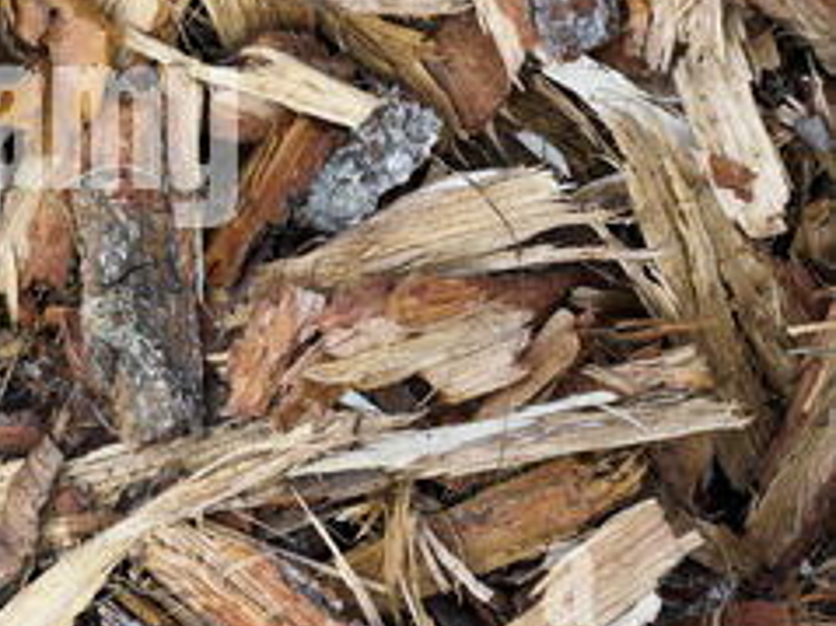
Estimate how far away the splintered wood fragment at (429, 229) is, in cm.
55.5
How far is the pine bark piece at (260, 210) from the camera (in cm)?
55.8
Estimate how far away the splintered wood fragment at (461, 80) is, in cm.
55.9
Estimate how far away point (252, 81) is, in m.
0.555
